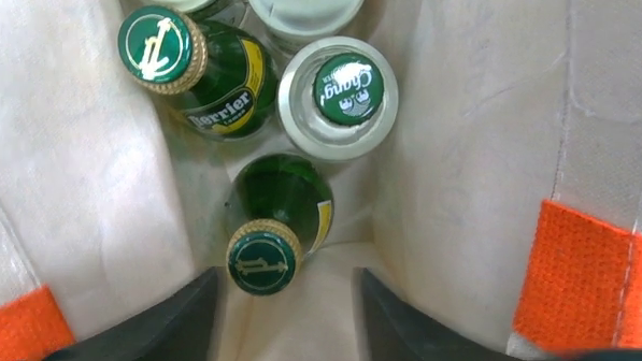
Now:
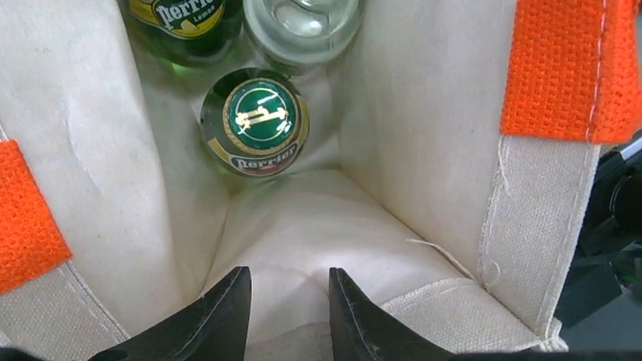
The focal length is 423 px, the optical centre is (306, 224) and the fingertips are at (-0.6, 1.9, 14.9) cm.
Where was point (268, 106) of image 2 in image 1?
[268, 258]
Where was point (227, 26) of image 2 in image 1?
[263, 112]
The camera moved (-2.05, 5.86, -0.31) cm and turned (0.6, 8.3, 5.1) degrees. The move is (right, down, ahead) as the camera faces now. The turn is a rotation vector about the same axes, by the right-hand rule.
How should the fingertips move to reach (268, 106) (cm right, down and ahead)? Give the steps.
Same point in image 1: (268, 258)
Lens distortion: small
With the camera's turn undone = (268, 258) rotated by (-0.6, -8.3, -5.1) degrees = (208, 269)
Disparity in y = 269 − 106 = 163 px
Pixels from centre = 269 − 224 = 45 px
Depth = (focal length × move down − pixels from centre × move ahead) ÷ disparity = (423 × 5.86 − 45 × (-0.31)) ÷ 163 = (2478.78 − (-13.95)) ÷ 163 = 2492.73 ÷ 163 = 15.3 cm
Right of the camera = (x − centre x) × depth ÷ focal length = (268 − 306) × 15.3 ÷ 423 = -1.4 cm
Down from the camera = (y − centre y) × depth ÷ focal length = (106 − 224) × 15.3 ÷ 423 = -4.3 cm
From the fingertips = (right, down, depth) − fingertips = (-1.4, -4.3, 15.3) − (-0.6, 1.9, 14.9) = (-0.8, -6.2, 0.4) cm
Would closing now pinch that exact spot? no
